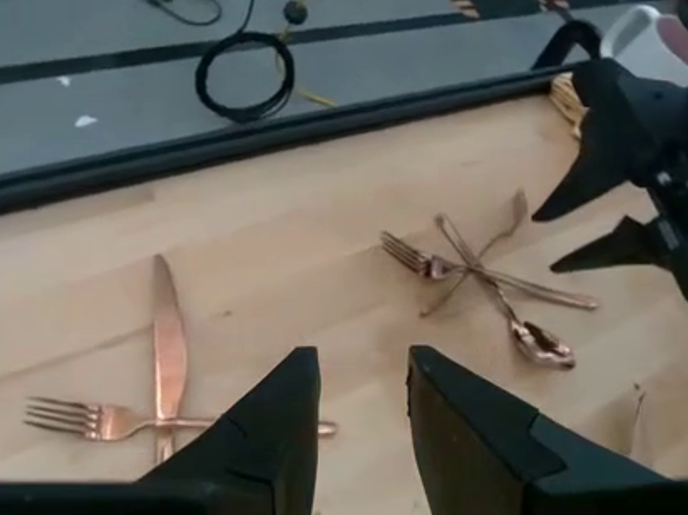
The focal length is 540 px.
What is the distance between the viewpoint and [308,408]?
0.268ft

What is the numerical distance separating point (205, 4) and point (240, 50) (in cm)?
33.4

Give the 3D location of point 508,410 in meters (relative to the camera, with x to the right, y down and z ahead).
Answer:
(0.023, 0.021, 0.076)

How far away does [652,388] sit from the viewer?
0.44 metres

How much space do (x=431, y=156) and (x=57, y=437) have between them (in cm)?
38.2

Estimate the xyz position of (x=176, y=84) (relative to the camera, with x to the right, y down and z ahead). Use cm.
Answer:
(-53.4, -55.0, 171.3)

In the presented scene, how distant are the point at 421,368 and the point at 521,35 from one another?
8.840ft

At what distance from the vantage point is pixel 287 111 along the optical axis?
1.78 meters

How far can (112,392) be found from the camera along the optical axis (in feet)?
1.03

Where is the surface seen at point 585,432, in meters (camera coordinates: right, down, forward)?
(0.174, 0.127, 0.396)

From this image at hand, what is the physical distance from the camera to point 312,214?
43.5 centimetres

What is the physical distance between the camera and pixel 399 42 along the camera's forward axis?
2187 mm

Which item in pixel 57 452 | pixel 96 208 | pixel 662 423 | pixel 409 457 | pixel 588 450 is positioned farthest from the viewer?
pixel 662 423

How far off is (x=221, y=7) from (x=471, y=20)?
109.0 cm

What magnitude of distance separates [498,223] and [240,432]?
452 millimetres

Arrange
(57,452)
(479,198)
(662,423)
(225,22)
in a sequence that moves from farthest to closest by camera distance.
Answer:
(225,22) > (479,198) > (662,423) > (57,452)

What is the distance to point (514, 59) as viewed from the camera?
7.696 feet

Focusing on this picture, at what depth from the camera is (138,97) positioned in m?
1.64

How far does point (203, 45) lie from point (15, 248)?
1.70m

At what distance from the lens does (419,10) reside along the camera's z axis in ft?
7.72

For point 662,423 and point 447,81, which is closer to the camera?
point 662,423

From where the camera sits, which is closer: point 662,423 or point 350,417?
point 350,417
